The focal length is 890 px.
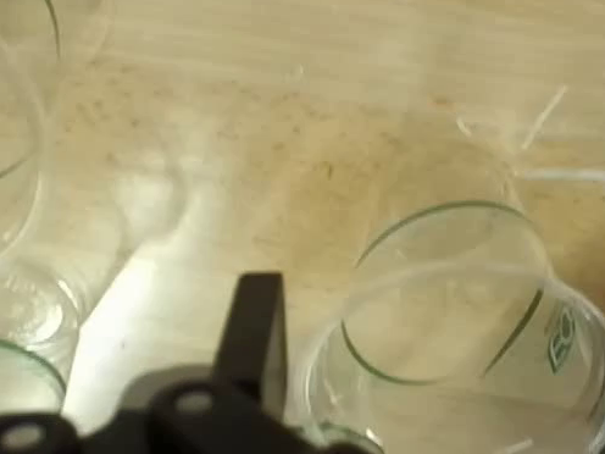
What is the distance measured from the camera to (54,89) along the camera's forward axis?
12.97 inches

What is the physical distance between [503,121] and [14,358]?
230mm

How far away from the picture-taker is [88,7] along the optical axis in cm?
31.4

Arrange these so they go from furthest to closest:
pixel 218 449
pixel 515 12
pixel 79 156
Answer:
pixel 79 156 → pixel 515 12 → pixel 218 449

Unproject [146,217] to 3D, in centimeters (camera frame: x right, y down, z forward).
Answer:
(-5.9, -0.3, 35.1)

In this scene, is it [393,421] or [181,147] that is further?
[393,421]

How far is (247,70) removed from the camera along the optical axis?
31.7 cm

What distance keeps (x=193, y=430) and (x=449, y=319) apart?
0.849 ft

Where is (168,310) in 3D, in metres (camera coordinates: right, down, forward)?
(-0.054, 0.034, 0.372)

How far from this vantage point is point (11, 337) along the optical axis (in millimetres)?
389

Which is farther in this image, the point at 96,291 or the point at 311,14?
the point at 96,291

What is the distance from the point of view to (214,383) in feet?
0.387

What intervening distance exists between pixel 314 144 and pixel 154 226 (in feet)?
0.238

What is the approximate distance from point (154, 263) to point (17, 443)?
257mm

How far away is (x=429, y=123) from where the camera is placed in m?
0.317

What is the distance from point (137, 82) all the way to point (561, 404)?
0.706 feet

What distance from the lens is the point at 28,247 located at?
36.4 centimetres

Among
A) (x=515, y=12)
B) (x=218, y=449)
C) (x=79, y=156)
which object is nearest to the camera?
(x=218, y=449)

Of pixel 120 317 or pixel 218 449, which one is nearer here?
pixel 218 449

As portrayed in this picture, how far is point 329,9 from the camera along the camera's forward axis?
303 mm

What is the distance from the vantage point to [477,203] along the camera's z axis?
32.7 cm

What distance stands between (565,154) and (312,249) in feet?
0.335

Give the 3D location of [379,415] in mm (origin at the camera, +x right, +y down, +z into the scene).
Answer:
(34, 82, 386)
